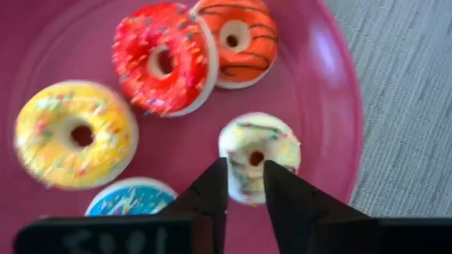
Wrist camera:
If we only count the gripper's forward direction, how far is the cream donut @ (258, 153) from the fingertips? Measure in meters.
About 0.013 meters along the axis.
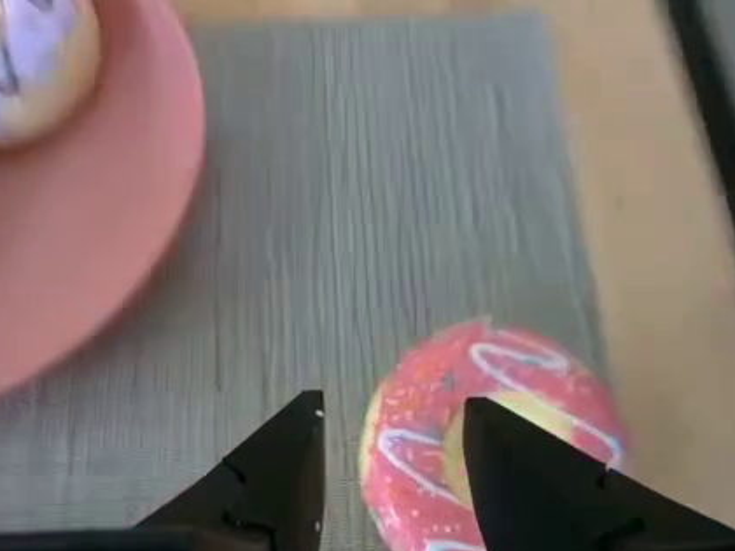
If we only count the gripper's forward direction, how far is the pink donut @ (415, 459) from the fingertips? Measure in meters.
About 0.051 meters along the axis.
